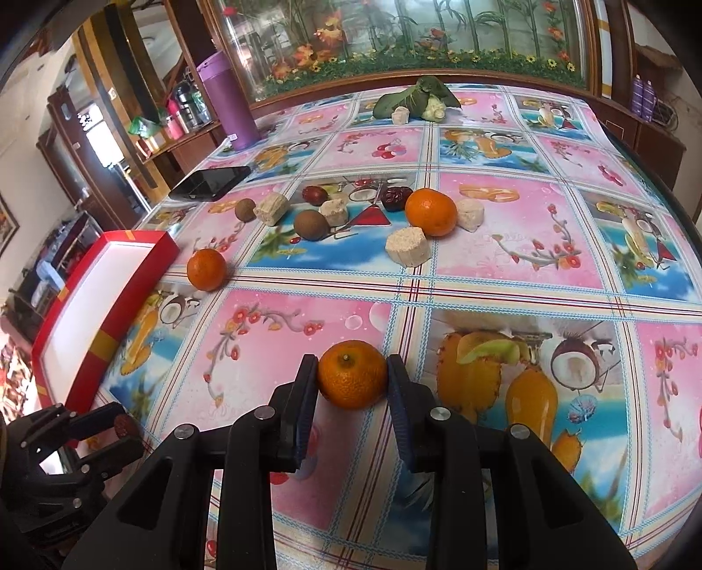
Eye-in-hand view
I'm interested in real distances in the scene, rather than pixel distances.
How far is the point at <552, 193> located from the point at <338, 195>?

Straight line: 8.0 in.

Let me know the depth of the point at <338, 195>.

Roughly 9.4 in from the viewpoint.

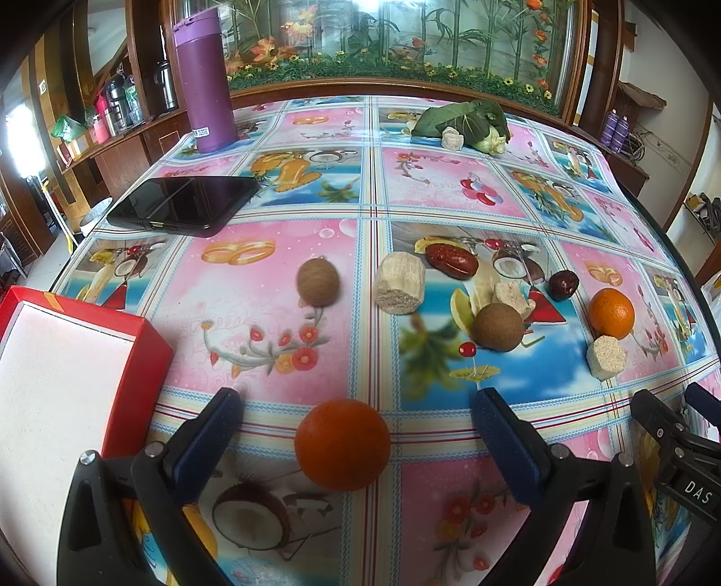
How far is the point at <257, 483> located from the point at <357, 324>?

Straight line: 3.5 in.

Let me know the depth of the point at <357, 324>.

Roughly 5.4 in from the viewpoint.

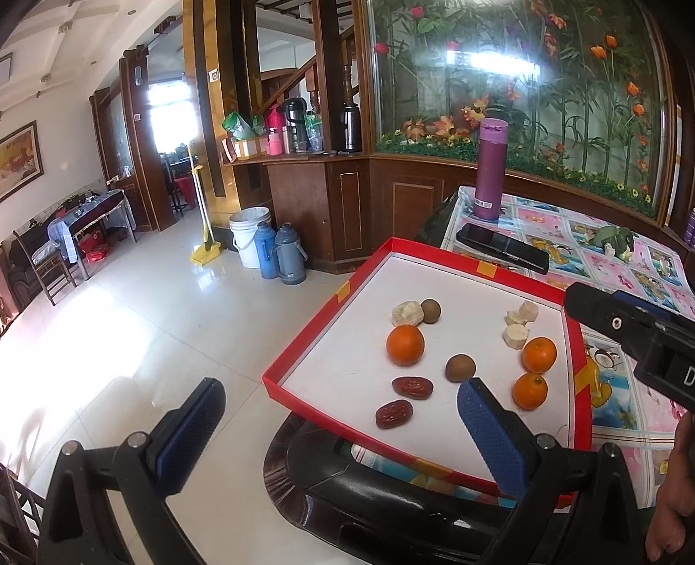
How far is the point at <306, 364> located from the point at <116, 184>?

Straight line: 177.1 in.

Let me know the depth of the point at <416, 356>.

Roughly 8.8 in from the viewpoint.

